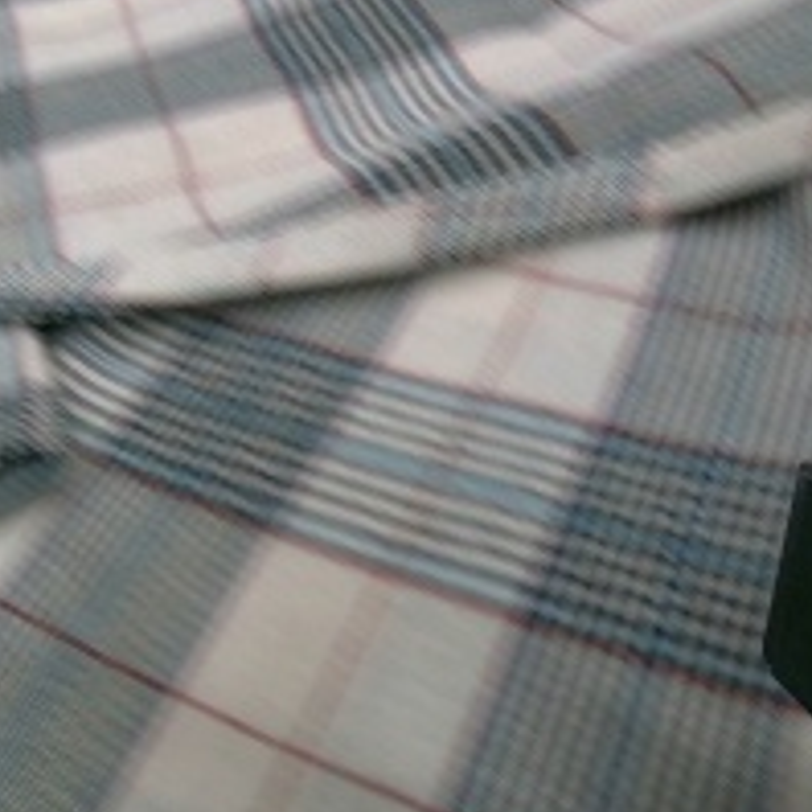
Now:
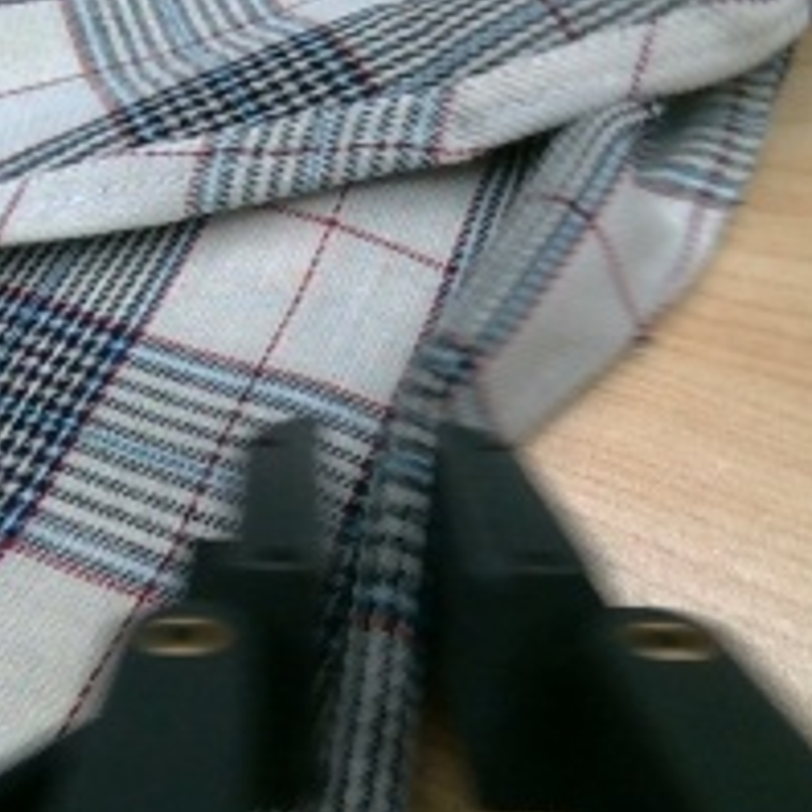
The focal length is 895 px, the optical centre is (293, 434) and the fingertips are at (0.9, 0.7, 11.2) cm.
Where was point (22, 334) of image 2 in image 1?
[272, 365]
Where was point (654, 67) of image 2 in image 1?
out of view
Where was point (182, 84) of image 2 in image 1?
[409, 155]
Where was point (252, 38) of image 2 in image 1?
[464, 118]
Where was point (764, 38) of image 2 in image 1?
out of view
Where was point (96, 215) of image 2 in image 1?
[344, 264]
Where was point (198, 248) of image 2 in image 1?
[428, 296]
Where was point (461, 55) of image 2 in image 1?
[656, 126]
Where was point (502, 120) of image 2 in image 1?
[695, 185]
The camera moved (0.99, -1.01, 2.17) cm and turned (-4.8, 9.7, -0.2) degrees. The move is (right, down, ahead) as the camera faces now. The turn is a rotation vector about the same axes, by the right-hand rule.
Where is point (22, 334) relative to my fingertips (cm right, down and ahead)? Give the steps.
Match in image 1: (272, 365)
Lens distortion: small
Corrected for the turn = (272, 365) rotated by (4.8, -9.7, 0.2) degrees = (118, 286)
Disparity in x = 118 - 22 = 96 px
Pixels from centre = 118 - 293 = -175 px
Depth = (focal length · move right - pixels from centre · move ahead) / disparity = (895 · 0.99 - (-175) · 2.17) / 96 = (886.05 - (-379.75)) / 96 = 1265.8 / 96 = 13.2 cm
Right of the camera = (x - centre x) · depth / focal length = (22 - 293) · 13.2 / 895 = -4.0 cm
Down from the camera = (y - centre y) · depth / focal length = (334 - 434) · 13.2 / 895 = -1.5 cm
Offset = (right, down, depth) - fingertips = (-4.0, -1.5, 13.2) - (0.9, 0.7, 11.2) = (-4.9, -2.2, 2.0) cm
Between the fingers? no
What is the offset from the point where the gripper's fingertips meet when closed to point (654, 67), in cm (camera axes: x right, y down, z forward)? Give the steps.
Match in image 1: out of view, so can't triangulate
Depth by eye ≈ 13.2 cm
Right of the camera = (x - centre x) · depth / focal length = (654 - 293) · 13.2 / 895 = 5.3 cm
Down from the camera = (y - centre y) · depth / focal length = (67 - 434) · 13.2 / 895 = -5.4 cm
Offset = (right, down, depth) - fingertips = (5.3, -5.4, 13.2) - (0.9, 0.7, 11.2) = (4.4, -6.1, 2.0) cm
Between the fingers? no
